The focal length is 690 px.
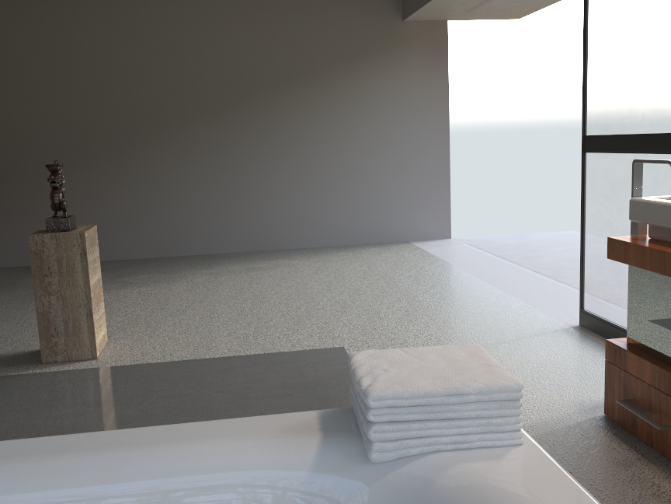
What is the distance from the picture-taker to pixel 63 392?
323cm

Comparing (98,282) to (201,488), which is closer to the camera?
(201,488)

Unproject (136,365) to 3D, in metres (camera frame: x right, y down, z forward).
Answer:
(-1.04, 0.59, 3.59)

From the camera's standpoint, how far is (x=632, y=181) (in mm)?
2753

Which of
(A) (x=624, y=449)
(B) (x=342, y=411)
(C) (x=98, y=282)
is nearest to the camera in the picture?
(B) (x=342, y=411)

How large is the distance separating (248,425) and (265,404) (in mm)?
1507

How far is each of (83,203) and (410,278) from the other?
353 cm

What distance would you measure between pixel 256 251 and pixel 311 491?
5.97 metres

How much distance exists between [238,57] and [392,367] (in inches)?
238

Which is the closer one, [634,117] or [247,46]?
[634,117]

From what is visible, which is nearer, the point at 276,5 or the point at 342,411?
the point at 342,411

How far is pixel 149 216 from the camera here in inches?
279

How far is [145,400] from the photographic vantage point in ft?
10.1

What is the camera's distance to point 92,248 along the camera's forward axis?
3.77 metres

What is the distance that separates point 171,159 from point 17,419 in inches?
175

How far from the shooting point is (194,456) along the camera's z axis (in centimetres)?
139

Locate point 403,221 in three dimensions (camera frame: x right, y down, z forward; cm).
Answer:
(74, -33, 750)

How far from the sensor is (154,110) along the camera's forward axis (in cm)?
693

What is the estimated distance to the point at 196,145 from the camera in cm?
705

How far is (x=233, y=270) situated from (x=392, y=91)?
2619 millimetres

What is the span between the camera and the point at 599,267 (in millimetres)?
9268

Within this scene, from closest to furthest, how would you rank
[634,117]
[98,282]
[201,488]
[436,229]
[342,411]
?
[201,488], [342,411], [98,282], [634,117], [436,229]

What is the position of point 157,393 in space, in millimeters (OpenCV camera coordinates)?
(-823, 651, 3173)
